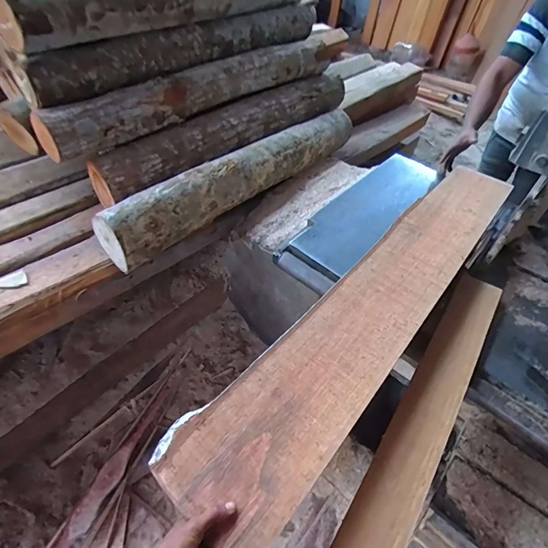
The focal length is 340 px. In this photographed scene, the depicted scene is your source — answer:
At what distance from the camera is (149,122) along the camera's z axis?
1019 mm

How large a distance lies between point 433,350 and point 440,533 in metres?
0.478

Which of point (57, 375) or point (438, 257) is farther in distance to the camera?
point (57, 375)

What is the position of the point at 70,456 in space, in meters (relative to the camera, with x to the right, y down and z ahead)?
(-0.708, 0.636, 1.197)

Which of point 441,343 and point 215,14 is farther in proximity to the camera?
point 215,14

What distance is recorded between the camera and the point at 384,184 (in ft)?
3.708

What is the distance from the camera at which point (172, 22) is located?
990 millimetres

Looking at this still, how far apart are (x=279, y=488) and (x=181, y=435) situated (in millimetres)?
163

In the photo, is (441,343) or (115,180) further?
(115,180)

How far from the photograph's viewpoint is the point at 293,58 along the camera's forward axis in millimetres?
1272

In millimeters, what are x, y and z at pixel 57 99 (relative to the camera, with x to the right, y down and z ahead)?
(-585, -472, 928)

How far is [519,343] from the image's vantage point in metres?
0.756

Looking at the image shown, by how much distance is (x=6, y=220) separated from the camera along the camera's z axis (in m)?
1.030

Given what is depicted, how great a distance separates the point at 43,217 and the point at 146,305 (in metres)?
0.444

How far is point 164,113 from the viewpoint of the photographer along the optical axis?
3.397 ft

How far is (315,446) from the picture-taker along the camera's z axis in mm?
524

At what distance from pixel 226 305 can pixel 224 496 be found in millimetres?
1056

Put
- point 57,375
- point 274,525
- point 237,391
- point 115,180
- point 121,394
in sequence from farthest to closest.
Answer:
1. point 121,394
2. point 57,375
3. point 115,180
4. point 237,391
5. point 274,525

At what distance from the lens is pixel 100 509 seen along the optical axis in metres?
1.099

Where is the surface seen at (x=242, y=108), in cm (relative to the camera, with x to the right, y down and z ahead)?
(-11.0, -57.7, 119.9)

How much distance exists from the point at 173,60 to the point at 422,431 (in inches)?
46.55

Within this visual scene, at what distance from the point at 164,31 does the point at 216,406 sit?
3.403 ft

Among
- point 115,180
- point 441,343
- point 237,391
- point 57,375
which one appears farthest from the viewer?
point 57,375
